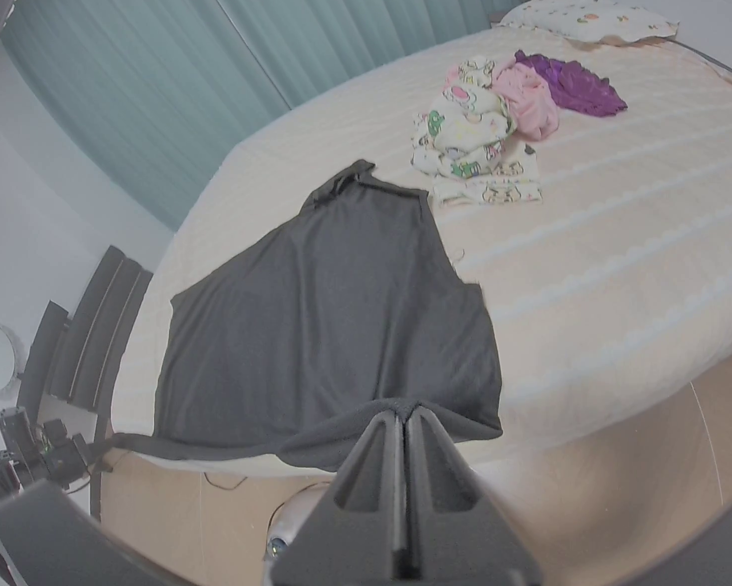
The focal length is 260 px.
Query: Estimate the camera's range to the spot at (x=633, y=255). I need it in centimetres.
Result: Roughly 18.3 centimetres.
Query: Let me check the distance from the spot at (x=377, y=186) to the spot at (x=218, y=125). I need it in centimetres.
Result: Roughly 176.5 centimetres.
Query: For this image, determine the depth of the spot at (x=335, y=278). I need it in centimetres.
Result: Roughly 35.8 centimetres.
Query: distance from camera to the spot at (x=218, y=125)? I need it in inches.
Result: Roughly 57.5 inches.
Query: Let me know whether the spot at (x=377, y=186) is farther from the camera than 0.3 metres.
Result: Yes.
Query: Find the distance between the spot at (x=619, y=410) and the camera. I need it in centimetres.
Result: Roughly 16.7 centimetres.
